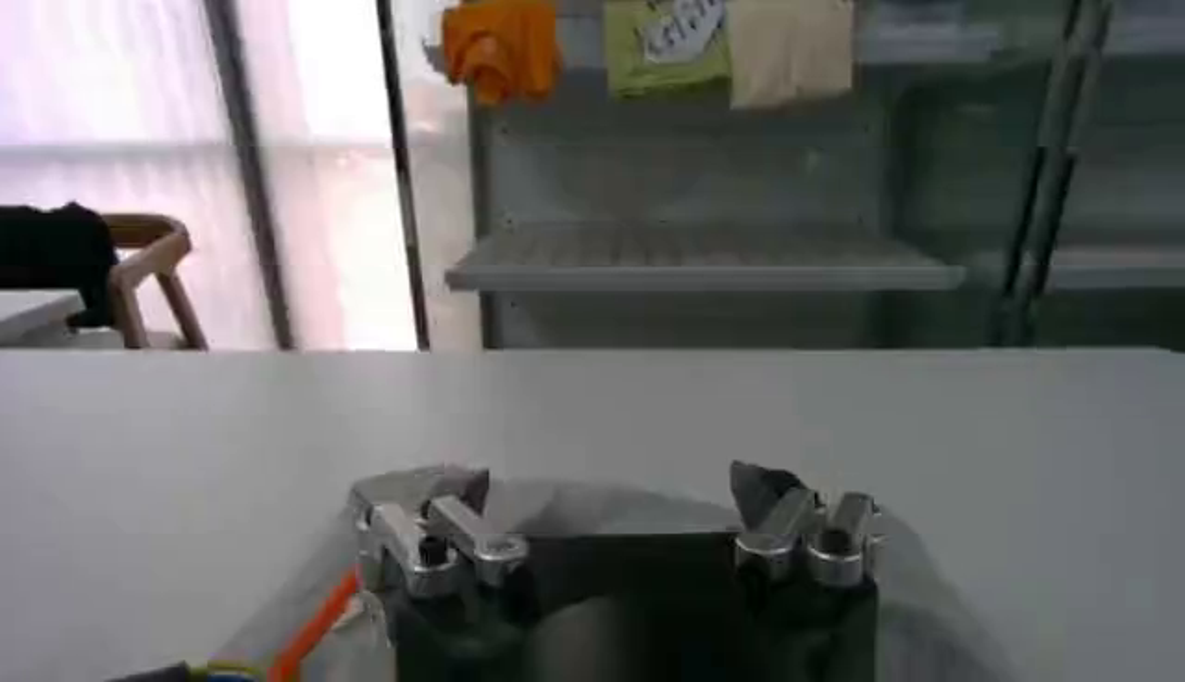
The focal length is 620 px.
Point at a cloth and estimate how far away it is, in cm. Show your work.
Position in the image: (787, 34)
Edge pixels: (730, 54), (852, 54)
Size in the image = 852 − 730 = 122 px
Physical size ≈ 18.9 cm
Distance from the camera = focal length × physical size ÷ size in the image = 620 × 18.9 ÷ 122 = 96.0 cm
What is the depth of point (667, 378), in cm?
49.1
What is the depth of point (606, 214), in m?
1.422
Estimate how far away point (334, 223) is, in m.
1.706
